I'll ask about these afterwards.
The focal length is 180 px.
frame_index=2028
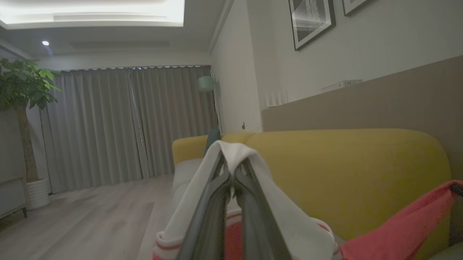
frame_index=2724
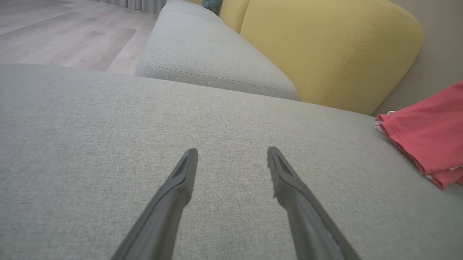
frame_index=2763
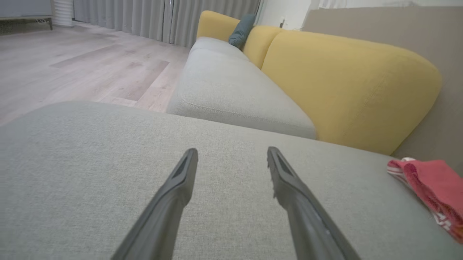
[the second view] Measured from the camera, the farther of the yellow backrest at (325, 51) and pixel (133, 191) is the yellow backrest at (325, 51).
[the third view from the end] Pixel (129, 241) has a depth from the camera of 1.30m.
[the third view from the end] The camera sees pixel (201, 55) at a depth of 3.57m.
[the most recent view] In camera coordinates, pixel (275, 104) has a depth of 0.69m.
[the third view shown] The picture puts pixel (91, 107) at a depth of 0.35m.
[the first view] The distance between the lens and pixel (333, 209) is 0.66m.
